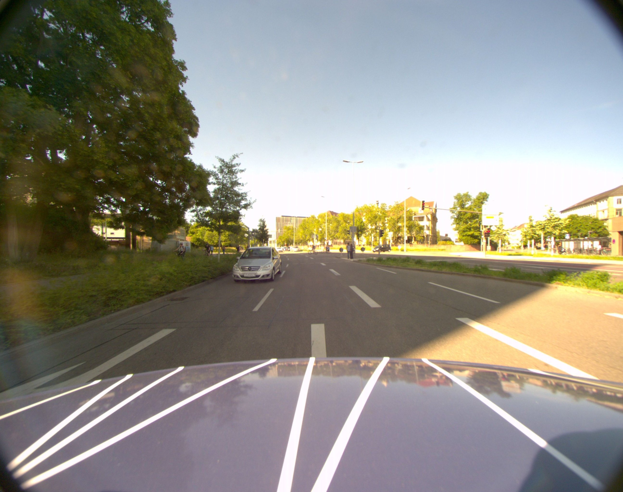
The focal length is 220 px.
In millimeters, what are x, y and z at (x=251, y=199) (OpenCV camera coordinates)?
(-4157, -3291, 14834)

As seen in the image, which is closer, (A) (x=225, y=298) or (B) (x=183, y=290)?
(A) (x=225, y=298)

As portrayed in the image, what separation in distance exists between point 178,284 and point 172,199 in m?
11.1

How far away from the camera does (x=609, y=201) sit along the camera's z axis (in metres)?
76.8

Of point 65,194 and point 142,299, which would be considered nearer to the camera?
point 142,299

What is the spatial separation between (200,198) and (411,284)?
12.7 m

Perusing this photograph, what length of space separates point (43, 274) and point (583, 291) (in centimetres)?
2093

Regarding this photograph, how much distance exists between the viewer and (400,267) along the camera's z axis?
44.5ft

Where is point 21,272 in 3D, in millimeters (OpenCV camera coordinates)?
(-12993, 1068, 9767)

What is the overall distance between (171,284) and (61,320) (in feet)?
10.4

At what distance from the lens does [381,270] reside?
13683mm

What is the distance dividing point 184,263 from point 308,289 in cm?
631

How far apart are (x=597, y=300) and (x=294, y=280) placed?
9703mm

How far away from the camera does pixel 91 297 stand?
17.8 ft

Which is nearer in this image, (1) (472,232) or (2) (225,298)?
(2) (225,298)

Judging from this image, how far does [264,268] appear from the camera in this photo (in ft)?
31.1

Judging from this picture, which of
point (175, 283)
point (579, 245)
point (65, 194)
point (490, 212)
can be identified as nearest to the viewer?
point (175, 283)

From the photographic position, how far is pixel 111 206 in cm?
1978

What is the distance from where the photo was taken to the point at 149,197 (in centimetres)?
1420

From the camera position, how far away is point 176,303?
6.86 meters

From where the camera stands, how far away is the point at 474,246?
7720 centimetres

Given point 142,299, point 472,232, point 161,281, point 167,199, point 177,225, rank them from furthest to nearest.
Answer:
point 472,232, point 177,225, point 167,199, point 161,281, point 142,299

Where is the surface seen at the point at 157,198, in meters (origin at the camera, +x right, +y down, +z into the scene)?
(-10.17, -3.29, 14.33)
